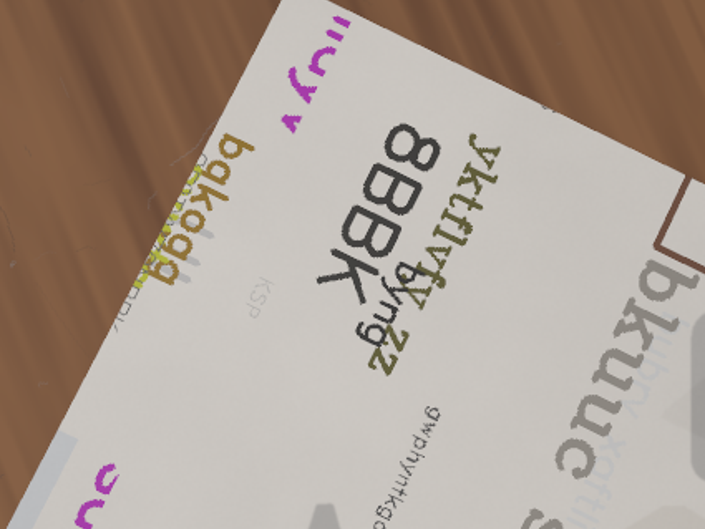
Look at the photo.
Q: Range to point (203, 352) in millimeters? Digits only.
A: 195
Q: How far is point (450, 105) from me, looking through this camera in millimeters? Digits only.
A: 195
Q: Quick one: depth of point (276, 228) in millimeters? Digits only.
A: 196
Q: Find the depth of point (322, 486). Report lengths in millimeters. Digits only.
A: 191
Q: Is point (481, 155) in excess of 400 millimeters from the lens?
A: no
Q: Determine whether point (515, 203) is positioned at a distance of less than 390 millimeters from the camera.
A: yes
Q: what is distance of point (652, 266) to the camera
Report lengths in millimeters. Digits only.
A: 188
